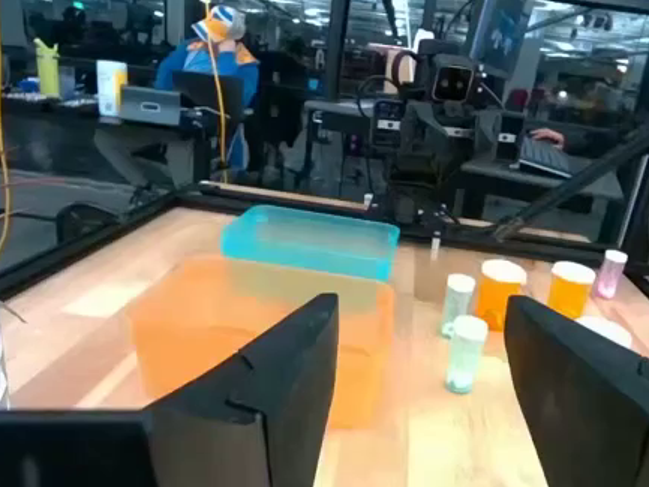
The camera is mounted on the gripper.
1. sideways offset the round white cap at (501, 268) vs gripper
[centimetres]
Right 11.6 centimetres.
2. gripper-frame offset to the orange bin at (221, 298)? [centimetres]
Left 15.9 centimetres, down 15.3 centimetres, forward 30.4 centimetres.
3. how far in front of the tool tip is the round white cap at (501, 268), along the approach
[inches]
Approximately 14.7 inches.
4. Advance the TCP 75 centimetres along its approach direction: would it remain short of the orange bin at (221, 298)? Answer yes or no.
No.
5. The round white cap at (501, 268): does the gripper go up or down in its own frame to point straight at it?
Down.
